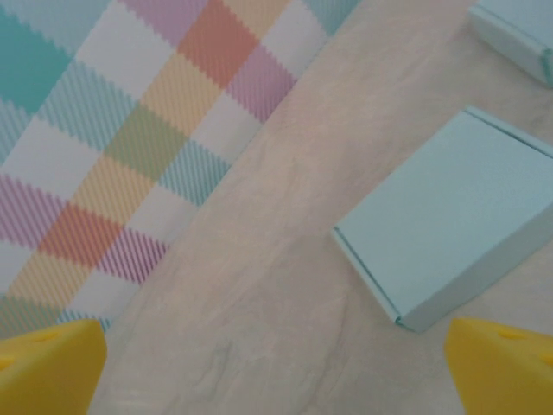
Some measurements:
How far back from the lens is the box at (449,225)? around 24 centimetres
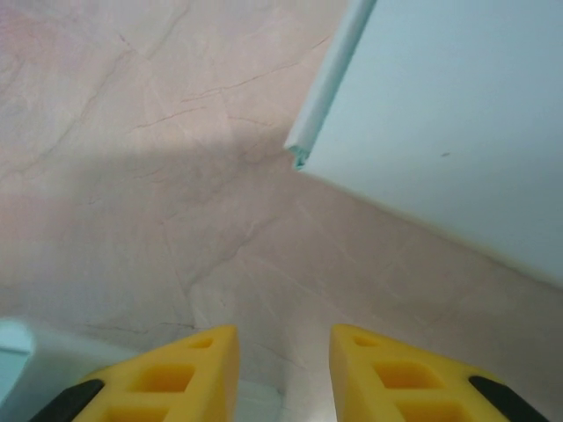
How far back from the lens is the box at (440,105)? around 7 centimetres
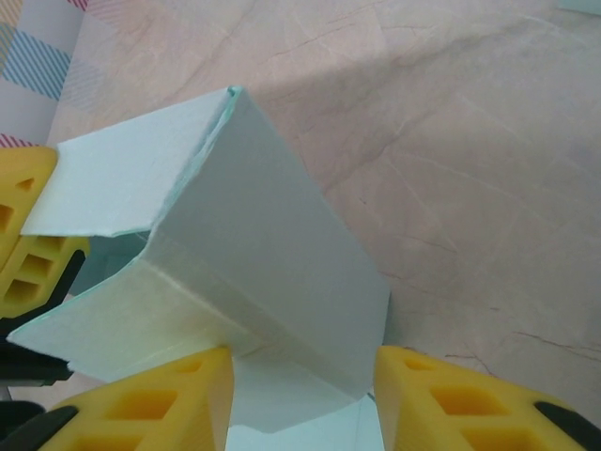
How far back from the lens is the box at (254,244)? around 8 centimetres
